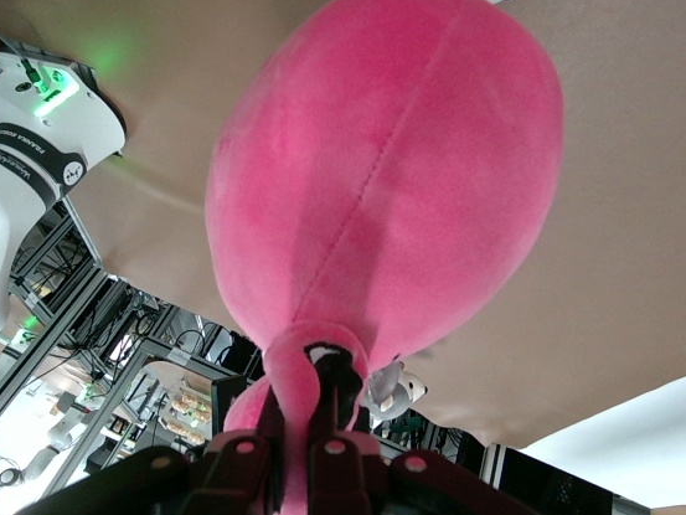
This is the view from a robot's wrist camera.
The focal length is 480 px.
In this picture, how far from the camera is the pink toy at pixel (391, 170)? A rough figure will do. Spell it out.
One hundred forty-eight millimetres
Any idea how far the point at (40, 351) is from the pink toy at pixel (391, 170)? A rough figure will do. Spell it out.
One thousand six hundred forty-nine millimetres
Please estimate how far the point at (495, 152) lies from the point at (391, 72). A rough figure will do. Spell it out.
Forty-two millimetres
